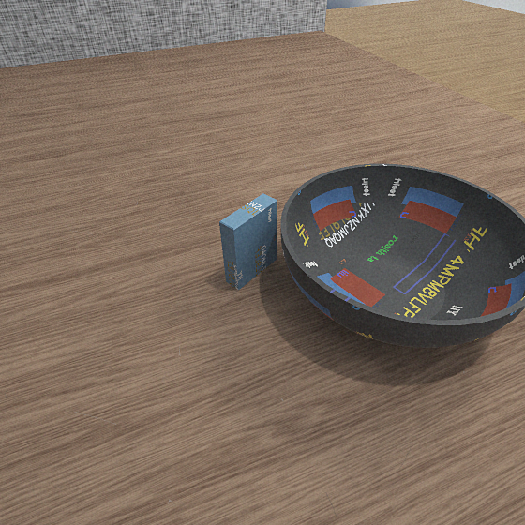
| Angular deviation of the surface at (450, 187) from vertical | 4° |
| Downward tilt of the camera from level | 43° |
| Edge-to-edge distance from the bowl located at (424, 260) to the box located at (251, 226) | 0.3 inches |
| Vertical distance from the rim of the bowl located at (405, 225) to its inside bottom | 2.3 inches |
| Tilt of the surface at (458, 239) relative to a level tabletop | 46° |
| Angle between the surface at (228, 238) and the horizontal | 90° |
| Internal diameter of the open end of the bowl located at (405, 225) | 6.8 inches |
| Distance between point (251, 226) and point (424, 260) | 6.3 inches |
